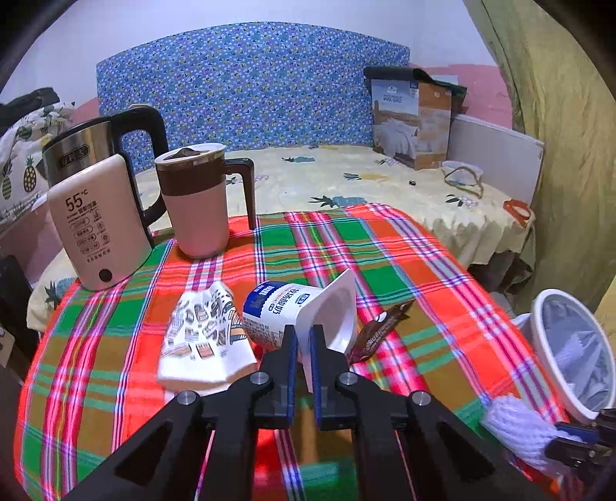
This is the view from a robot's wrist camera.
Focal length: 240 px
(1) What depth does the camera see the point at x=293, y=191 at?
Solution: 0.710m
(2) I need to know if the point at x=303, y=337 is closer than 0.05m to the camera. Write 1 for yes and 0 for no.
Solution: 0
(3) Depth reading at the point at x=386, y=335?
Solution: 0.190m
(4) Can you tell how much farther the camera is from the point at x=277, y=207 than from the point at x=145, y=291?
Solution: 0.374m
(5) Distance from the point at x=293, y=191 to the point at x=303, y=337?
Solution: 0.657m
